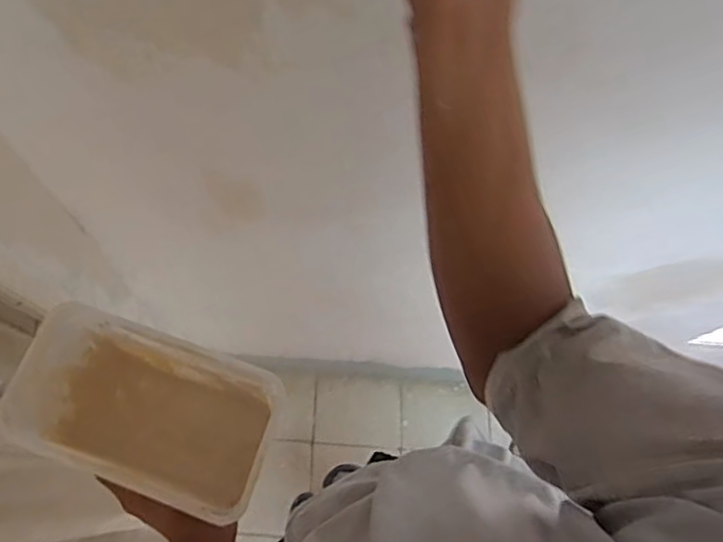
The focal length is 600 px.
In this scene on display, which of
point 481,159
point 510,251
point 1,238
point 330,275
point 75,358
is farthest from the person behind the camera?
point 330,275

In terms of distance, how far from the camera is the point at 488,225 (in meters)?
0.346

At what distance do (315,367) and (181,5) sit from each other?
1.707 meters

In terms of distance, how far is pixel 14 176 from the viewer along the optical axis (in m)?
0.723

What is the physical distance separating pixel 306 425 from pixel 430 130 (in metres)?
1.920

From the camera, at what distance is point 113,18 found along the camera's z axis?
503mm

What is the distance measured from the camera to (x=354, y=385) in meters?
2.146

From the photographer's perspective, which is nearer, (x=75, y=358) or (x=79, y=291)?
(x=75, y=358)

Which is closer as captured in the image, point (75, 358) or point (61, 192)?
point (75, 358)

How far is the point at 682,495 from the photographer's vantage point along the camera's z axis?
0.274 meters

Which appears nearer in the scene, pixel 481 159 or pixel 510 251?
pixel 481 159

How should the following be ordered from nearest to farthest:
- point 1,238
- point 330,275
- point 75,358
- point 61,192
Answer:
point 75,358, point 1,238, point 61,192, point 330,275

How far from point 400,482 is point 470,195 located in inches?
11.26

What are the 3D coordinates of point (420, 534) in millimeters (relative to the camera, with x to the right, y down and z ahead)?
(37, 171, 409)

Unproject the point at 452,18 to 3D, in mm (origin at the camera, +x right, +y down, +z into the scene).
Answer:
(40, -114, 274)

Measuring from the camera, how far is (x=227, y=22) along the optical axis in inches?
19.98

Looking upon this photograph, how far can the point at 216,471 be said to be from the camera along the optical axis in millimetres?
570

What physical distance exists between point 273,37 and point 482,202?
294 mm

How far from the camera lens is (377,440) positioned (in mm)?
2184

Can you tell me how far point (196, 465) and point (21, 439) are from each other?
18.1 cm

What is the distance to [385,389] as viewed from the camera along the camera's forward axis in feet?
7.051

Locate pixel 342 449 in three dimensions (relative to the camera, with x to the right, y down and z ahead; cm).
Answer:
(-7.5, 63.2, 218.2)

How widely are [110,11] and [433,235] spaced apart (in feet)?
1.157
